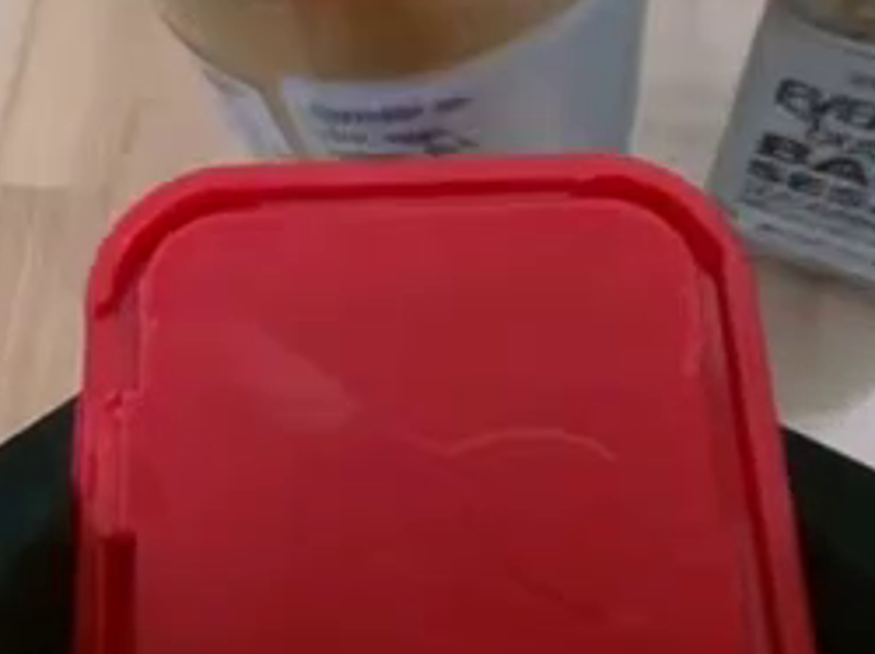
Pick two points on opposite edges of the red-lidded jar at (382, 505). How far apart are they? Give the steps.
Real size: about 4.4 cm
Edges: (78, 505), (792, 505)
Size in the image = 792 - 78 = 714 px
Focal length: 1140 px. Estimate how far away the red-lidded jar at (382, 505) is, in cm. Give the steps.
Distance = focal length * real size / size in the image = 1140 * 4.4 / 714 = 7.0 cm
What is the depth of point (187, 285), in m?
0.074
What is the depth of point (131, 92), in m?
0.220
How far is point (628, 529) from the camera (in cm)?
6.7
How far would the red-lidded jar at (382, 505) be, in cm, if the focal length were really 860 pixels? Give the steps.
Distance = focal length * real size / size in the image = 860 * 4.4 / 714 = 5.3 cm
